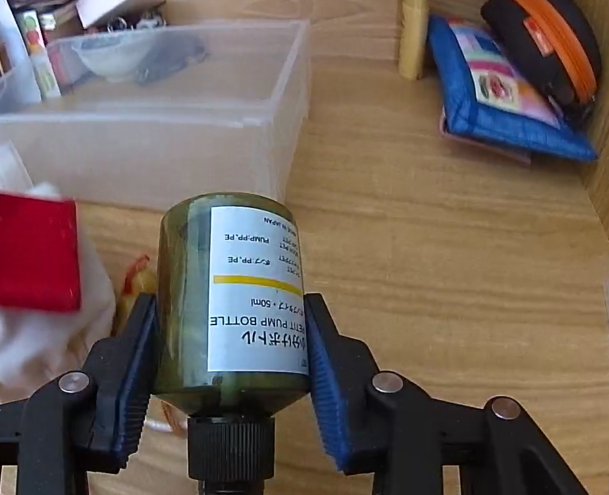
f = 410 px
Q: Need the farther of the point at (154, 353) and the point at (83, 124) from the camera.
A) the point at (83, 124) B) the point at (154, 353)
A: A)
Q: Need depth of the point at (71, 228) from the camera.
A) 5.2 cm B) 15.7 cm C) 27.2 cm D) 9.0 cm
A: B)
Q: What's the camera's distance to the point at (135, 325)?
A) 9.3 cm B) 5.2 cm C) 1.6 cm D) 2.9 cm
A: A)
